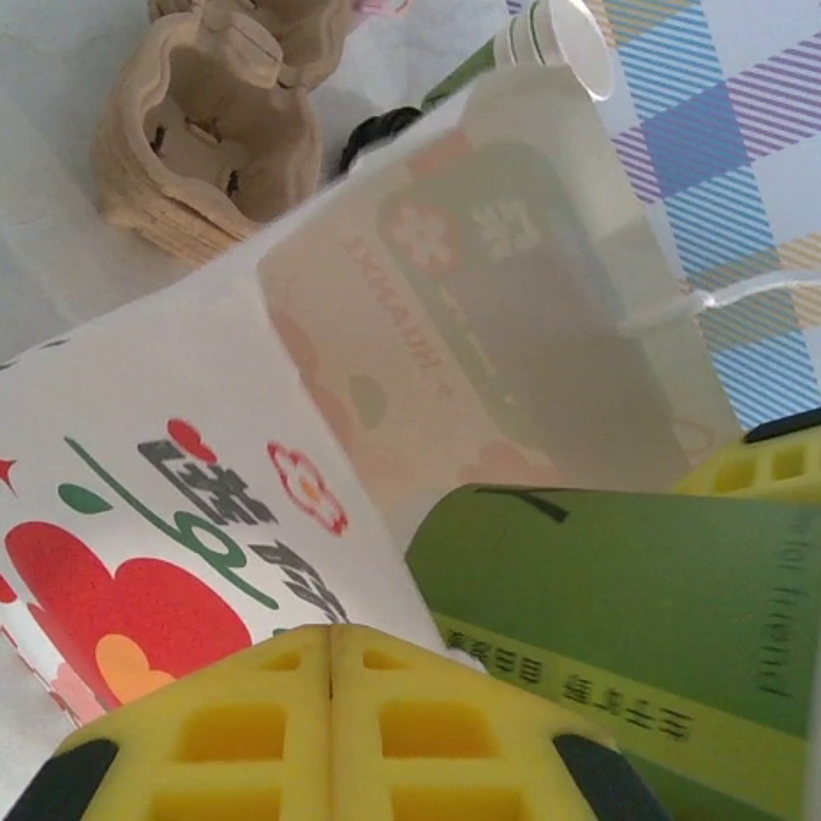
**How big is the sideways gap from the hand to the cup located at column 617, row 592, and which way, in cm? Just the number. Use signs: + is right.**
5.4

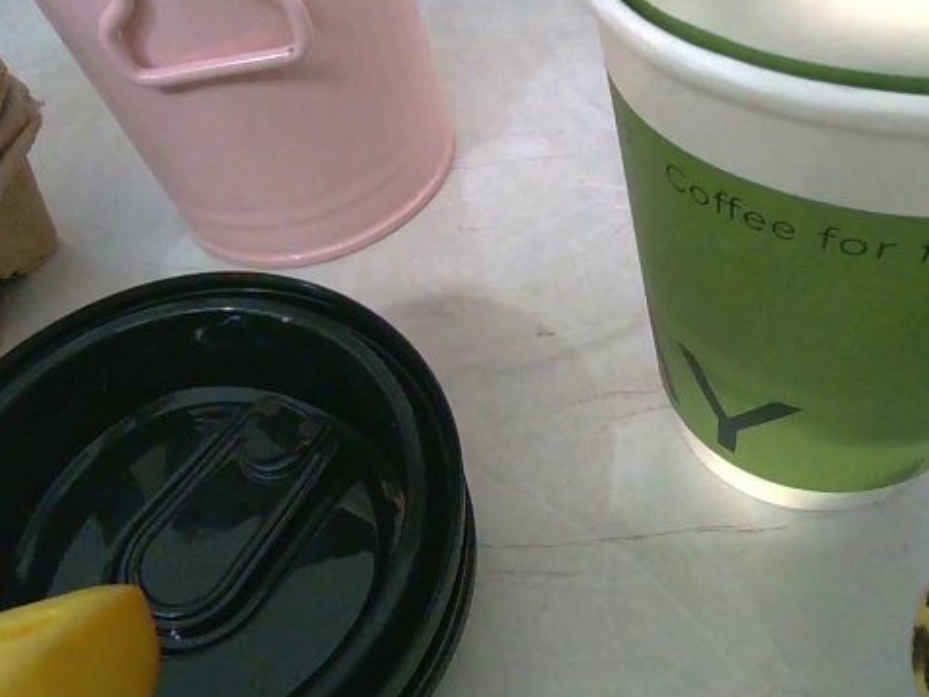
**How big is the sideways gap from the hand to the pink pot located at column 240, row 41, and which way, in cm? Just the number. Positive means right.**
-6.4

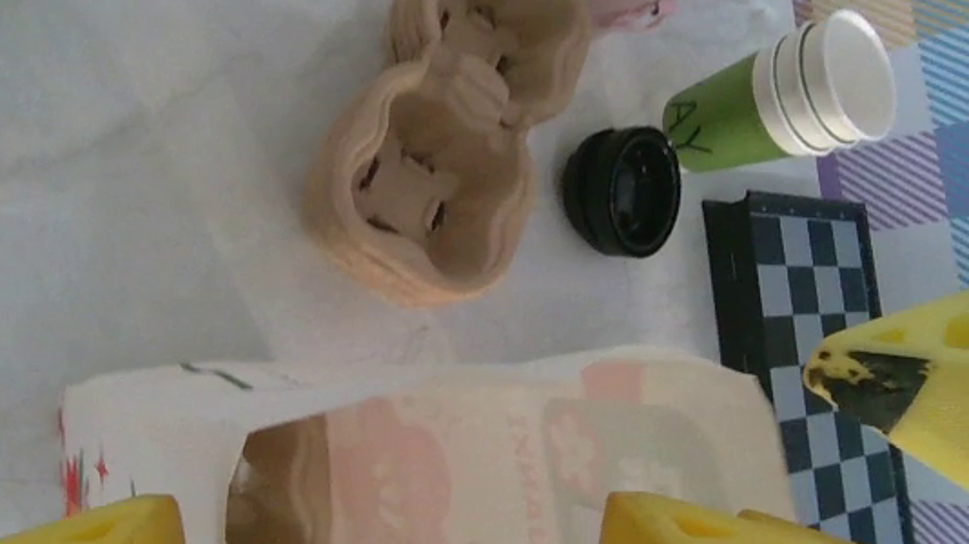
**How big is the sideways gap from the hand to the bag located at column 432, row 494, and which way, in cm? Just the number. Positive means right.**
1.7

